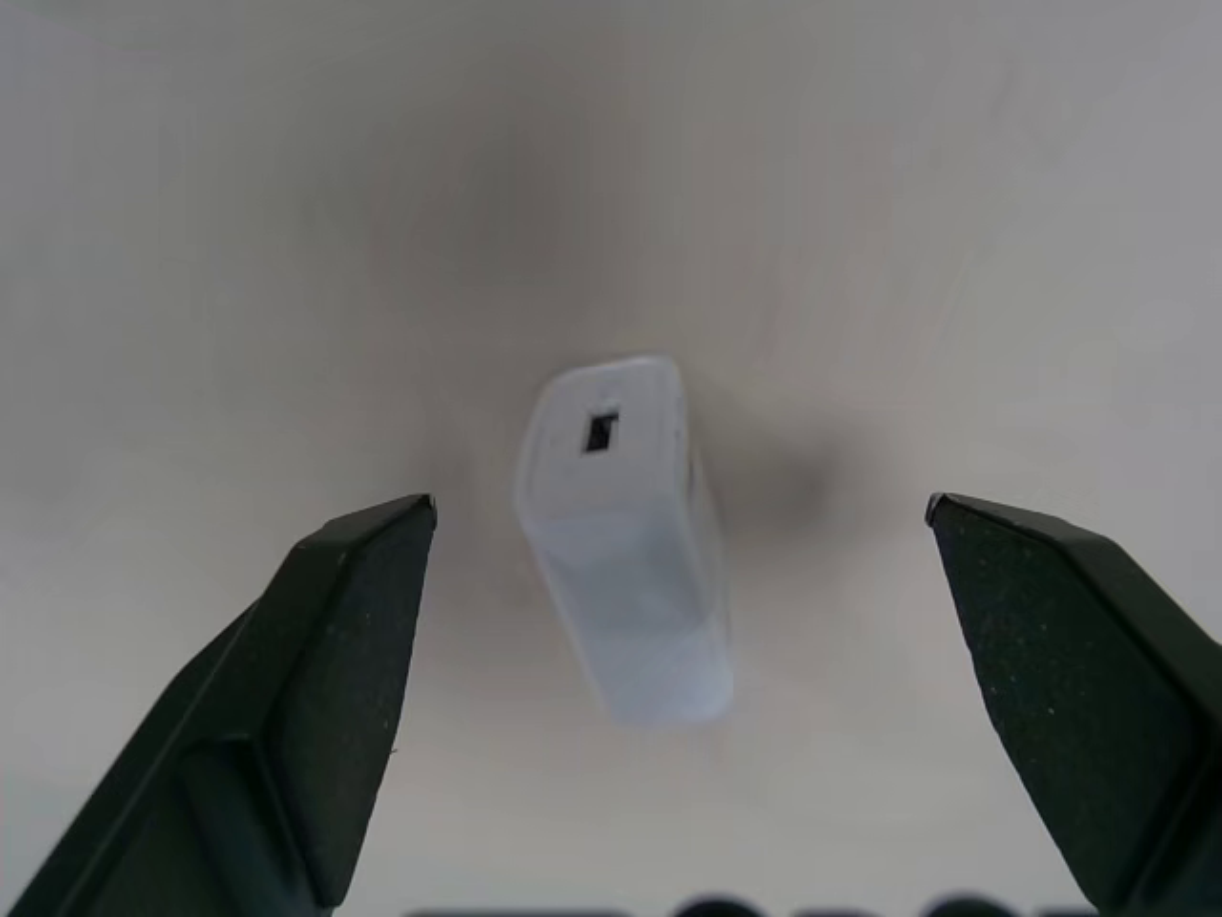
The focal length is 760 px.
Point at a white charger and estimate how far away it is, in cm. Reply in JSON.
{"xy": [629, 533], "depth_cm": 9.2}
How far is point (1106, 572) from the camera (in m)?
0.07
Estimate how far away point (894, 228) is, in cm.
9.8
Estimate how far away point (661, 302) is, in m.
0.11
